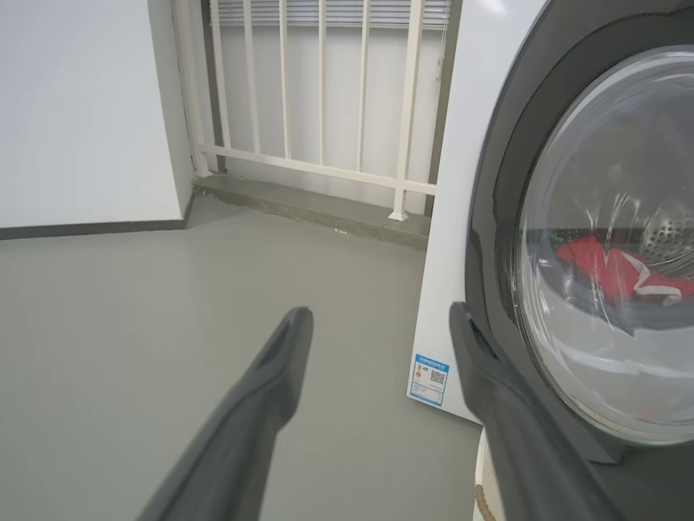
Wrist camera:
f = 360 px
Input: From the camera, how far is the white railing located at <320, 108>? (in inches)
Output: 49.6 in.
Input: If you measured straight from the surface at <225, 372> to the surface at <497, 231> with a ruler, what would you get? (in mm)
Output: 606 mm.
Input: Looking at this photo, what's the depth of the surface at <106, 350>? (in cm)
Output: 81.9 cm.
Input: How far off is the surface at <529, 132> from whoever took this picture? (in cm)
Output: 37.8 cm.
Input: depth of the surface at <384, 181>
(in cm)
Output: 126.5 cm.
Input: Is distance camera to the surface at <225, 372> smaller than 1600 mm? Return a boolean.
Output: True
